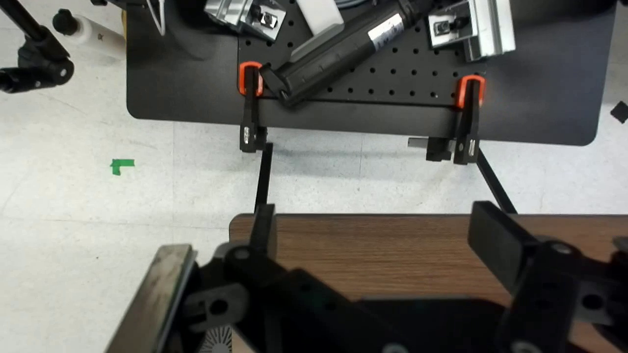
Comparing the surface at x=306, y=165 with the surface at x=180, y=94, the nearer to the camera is the surface at x=180, y=94.
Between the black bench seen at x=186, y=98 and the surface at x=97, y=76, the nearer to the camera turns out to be the black bench seen at x=186, y=98.
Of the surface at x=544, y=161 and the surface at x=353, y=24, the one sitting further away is the surface at x=544, y=161.
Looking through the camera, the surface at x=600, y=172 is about 1208 millimeters away.
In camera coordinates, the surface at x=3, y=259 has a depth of 1231 millimeters.
